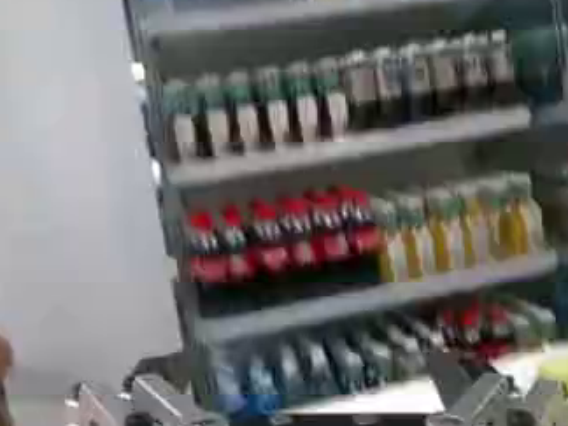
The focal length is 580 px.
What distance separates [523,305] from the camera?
4.973ft

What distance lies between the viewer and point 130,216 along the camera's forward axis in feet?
5.92

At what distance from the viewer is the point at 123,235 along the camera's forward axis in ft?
5.92

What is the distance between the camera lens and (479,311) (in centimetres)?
144.6

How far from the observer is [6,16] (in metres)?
1.75

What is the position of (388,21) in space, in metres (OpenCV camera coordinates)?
(0.274, -0.502, 1.529)

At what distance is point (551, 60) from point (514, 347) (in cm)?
68.7

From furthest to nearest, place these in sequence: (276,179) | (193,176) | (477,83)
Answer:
(276,179) > (477,83) > (193,176)

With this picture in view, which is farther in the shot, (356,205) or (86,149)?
(86,149)

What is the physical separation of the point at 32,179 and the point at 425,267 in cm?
120.0

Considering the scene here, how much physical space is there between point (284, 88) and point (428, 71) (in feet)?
1.16

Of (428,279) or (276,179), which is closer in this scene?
(428,279)

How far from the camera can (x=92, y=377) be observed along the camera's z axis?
5.948ft

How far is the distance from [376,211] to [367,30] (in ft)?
1.73

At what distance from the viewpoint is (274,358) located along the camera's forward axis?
143.7 cm

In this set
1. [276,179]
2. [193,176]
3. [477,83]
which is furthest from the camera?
[276,179]

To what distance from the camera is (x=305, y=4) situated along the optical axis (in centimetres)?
136.1

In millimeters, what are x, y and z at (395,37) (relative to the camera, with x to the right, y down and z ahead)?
(319, -502, 1666)

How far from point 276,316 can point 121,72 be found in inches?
37.84

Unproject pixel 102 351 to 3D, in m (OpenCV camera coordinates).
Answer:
(-0.574, 0.438, 1.815)

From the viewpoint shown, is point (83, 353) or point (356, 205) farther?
point (83, 353)

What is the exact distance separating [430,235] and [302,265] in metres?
0.32

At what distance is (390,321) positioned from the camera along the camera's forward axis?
1.57m
